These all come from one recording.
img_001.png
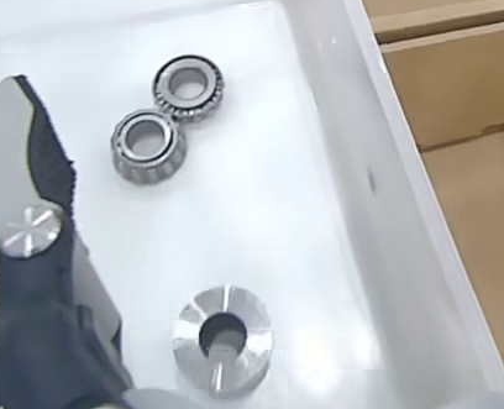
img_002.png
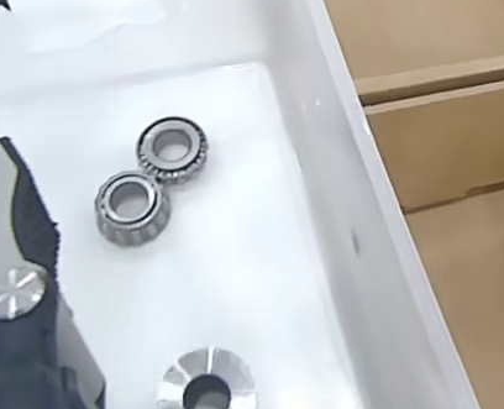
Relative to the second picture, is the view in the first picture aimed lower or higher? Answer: lower
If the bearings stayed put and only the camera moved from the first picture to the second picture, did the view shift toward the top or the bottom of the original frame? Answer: the top
